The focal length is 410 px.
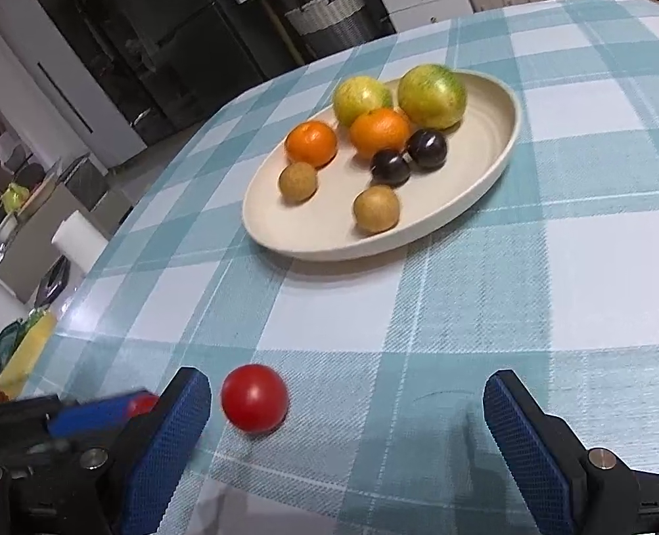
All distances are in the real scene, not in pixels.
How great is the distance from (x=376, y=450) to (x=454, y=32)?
0.493m

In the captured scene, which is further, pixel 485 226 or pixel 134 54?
pixel 134 54

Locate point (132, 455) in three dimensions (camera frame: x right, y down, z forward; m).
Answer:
(-0.043, 0.040, 0.073)

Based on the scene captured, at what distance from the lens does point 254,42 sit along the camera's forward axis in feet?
6.264

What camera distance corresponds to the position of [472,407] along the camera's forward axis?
148 mm

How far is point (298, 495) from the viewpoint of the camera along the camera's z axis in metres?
0.156

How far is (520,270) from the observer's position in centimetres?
17.8

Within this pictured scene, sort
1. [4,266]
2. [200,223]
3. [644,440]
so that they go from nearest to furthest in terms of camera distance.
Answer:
[644,440] → [200,223] → [4,266]

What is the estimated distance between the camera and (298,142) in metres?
0.310

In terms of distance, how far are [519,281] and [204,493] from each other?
0.622 feet

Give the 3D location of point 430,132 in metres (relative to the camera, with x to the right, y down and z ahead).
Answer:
(0.064, -0.087, 0.243)

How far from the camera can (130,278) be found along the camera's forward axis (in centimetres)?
37.7

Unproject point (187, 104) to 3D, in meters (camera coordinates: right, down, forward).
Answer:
(-0.969, -1.107, 2.460)

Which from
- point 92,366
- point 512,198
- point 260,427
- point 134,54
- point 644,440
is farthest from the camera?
point 134,54

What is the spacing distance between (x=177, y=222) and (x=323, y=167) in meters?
0.183

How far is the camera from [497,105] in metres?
0.250

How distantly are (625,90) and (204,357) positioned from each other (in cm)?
35.8

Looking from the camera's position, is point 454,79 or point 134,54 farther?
point 134,54

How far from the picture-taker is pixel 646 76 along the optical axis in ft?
0.721

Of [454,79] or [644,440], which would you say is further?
[454,79]

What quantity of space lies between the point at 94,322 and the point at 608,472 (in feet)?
1.371

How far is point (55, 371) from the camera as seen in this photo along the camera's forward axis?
33.8 centimetres

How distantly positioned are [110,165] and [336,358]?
3.808 meters
